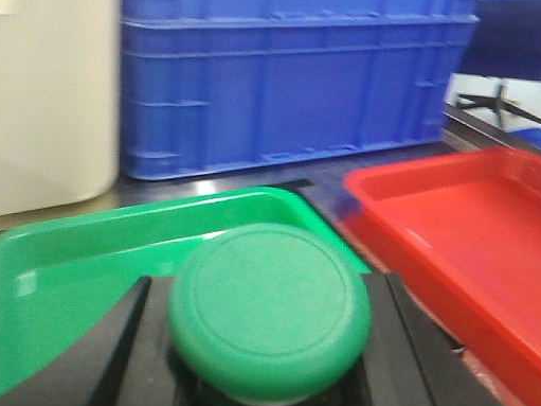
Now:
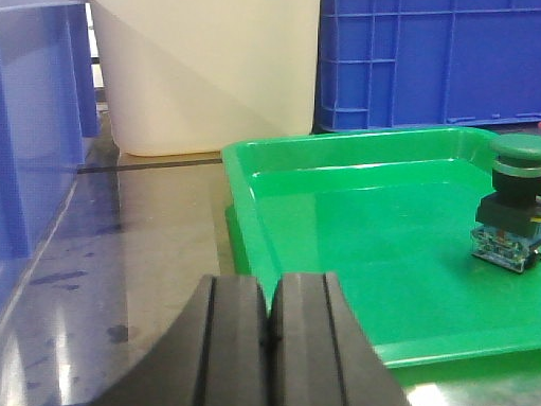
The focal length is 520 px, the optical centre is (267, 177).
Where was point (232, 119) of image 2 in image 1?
[10, 184]
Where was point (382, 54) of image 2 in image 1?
[193, 97]
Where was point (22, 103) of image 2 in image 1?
out of view
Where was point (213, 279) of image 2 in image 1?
on the gripper
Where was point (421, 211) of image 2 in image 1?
hidden
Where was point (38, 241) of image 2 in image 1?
out of view
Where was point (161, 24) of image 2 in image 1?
out of view
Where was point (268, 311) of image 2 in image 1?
on the gripper
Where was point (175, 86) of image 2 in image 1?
out of view
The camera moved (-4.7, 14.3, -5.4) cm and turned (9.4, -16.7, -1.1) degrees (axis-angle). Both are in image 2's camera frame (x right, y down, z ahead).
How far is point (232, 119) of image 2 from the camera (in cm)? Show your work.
In image 1: (10, 184)
Lens distortion: small
Corrected for the turn = (10, 184) rotated by (-9.4, 16.7, 1.1) degrees = (176, 263)
Disparity in y = 263 - 119 = 144 px
Pixels from centre = 263 - 177 = 86 px
Depth = (focal length · move down - pixels from centre · move ahead) / disparity = (520 · 14.3 - 86 · (-5.4)) / 144 = (7436 - (-464.4)) / 144 = 7900.4 / 144 = 54.9 cm
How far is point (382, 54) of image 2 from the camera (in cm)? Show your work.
In image 1: (193, 97)
Lens distortion: small
Corrected for the turn = (193, 97) rotated by (-9.4, 16.7, 1.1) degrees = (347, 184)
Disparity in y = 184 - 54 = 130 px
Pixels from centre = 184 - 177 = 7 px
Depth = (focal length · move down - pixels from centre · move ahead) / disparity = (520 · 14.3 - 7 · (-5.4)) / 130 = (7436 - (-37.8)) / 130 = 7473.8 / 130 = 57.5 cm
